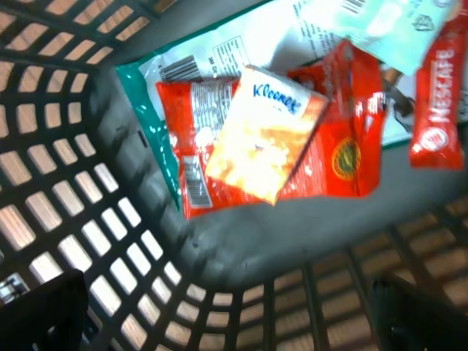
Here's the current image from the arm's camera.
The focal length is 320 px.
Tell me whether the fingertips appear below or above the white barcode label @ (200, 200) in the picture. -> Below.
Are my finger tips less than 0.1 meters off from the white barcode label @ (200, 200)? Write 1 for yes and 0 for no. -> 0
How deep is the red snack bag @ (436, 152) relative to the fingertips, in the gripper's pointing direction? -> Approx. 125 millimeters.
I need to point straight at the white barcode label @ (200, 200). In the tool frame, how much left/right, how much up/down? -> Left 19 millimeters; down 53 millimeters.
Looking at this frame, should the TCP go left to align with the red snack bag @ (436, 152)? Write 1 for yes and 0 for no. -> 0
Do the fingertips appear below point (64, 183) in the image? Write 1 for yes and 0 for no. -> 1.
